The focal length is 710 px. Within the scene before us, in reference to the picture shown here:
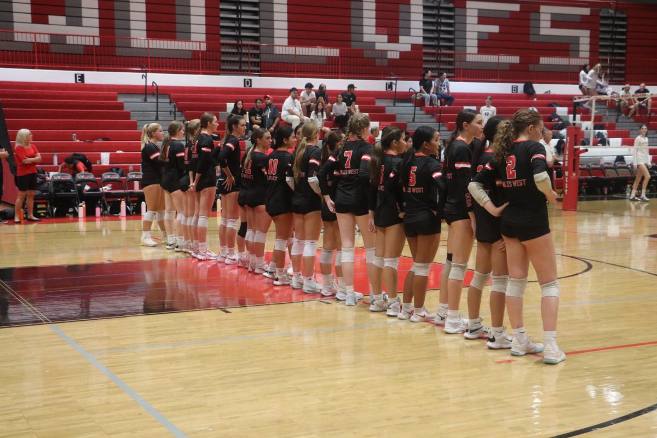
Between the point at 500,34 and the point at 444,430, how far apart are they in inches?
1009

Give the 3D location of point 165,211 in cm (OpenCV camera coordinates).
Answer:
(-258, -13, 1119)

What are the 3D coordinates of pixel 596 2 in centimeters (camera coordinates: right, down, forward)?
(1073, -867, 2825)

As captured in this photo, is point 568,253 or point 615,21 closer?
point 568,253

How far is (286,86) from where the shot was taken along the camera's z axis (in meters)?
23.2

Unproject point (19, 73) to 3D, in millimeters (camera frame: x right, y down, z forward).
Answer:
(-8734, -4123, 19938)

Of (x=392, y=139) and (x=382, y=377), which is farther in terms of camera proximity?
(x=392, y=139)

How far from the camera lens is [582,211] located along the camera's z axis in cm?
1662

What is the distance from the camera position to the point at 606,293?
7617 mm

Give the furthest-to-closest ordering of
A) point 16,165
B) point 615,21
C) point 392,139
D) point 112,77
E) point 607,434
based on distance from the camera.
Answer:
point 615,21, point 112,77, point 16,165, point 392,139, point 607,434

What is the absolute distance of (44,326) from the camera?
6.36 meters

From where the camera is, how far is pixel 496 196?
5.57 metres

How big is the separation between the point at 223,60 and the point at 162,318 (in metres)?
18.0

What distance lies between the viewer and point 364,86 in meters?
24.3

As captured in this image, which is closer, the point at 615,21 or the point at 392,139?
the point at 392,139

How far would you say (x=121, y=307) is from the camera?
7.16 m

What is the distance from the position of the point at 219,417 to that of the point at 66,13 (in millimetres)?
20150

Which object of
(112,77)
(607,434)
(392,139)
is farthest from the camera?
(112,77)

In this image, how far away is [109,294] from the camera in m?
7.77

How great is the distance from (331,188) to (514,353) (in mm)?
2695

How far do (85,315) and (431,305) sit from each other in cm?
341

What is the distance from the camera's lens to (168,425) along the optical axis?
399cm

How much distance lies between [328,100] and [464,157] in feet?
48.8
